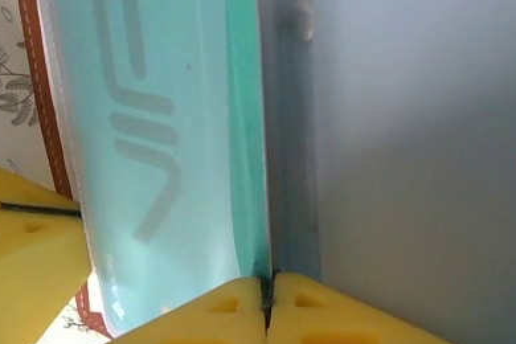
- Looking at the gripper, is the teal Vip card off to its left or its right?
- left
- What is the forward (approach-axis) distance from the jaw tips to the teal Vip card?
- about 19 millimeters
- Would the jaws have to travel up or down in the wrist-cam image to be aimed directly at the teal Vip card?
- up
